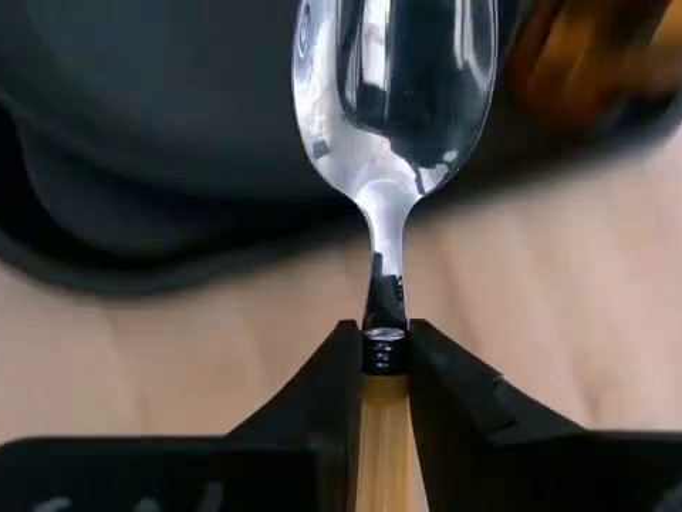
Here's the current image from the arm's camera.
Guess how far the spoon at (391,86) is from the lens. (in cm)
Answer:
9.5
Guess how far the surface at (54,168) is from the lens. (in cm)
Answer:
18.3
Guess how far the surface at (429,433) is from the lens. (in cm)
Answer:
8.3
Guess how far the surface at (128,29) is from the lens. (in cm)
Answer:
19.4
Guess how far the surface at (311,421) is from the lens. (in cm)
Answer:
6.1
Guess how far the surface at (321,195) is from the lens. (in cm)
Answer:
18.6
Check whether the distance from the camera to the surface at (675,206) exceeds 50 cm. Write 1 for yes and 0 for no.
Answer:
0
